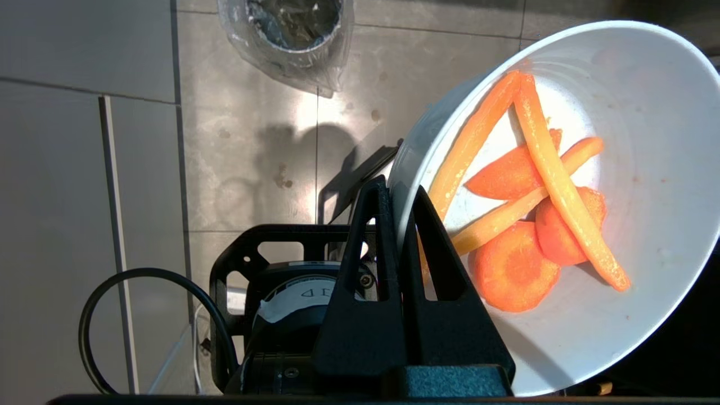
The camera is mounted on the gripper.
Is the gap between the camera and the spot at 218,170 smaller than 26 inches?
No.
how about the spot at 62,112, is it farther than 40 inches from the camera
No.
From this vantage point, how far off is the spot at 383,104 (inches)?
42.2 inches.
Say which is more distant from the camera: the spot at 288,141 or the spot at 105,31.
The spot at 288,141.
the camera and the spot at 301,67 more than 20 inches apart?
Yes.
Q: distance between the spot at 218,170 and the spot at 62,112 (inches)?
22.2 inches.
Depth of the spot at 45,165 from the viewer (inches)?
17.8 inches.
